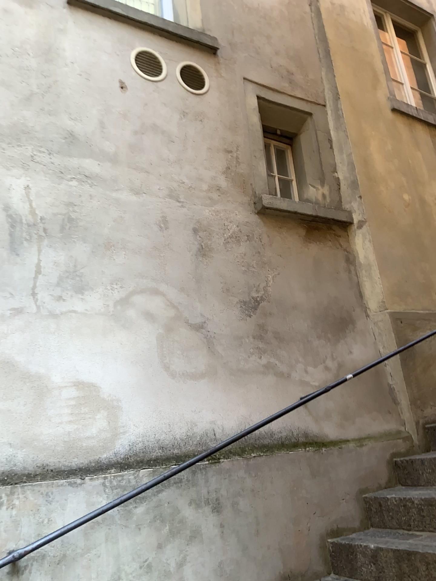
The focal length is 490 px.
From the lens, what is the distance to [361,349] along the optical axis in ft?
10.4

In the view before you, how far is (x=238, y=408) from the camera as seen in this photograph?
2602 mm

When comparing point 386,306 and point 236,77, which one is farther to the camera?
point 236,77

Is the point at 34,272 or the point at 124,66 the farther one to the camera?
the point at 124,66

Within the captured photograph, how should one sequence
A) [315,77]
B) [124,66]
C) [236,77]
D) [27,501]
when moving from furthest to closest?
[315,77] → [236,77] → [124,66] → [27,501]

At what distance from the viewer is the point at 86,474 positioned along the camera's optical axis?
207 cm

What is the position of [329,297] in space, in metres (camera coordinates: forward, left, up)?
(3.30, -0.75, -0.06)

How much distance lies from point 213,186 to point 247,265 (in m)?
0.58

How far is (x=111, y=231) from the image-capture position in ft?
8.85

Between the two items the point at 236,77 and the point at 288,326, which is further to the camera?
the point at 236,77

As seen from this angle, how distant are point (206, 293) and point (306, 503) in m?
1.25

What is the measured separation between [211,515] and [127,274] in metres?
1.28

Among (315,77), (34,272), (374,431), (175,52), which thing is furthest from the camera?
(315,77)

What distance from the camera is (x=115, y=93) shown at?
3.00 m

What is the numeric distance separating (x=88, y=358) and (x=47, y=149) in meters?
1.18

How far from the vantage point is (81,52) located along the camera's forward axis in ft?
9.68

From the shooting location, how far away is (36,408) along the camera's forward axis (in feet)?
6.97

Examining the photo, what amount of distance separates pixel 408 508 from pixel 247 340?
1.19 m

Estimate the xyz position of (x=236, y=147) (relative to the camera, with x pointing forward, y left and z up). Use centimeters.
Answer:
(339, -12, 99)

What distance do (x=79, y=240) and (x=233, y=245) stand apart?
3.24 ft

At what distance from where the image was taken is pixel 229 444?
2428 millimetres

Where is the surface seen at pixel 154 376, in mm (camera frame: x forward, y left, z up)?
(2467, 327, -446)

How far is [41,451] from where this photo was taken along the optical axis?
2.05 m
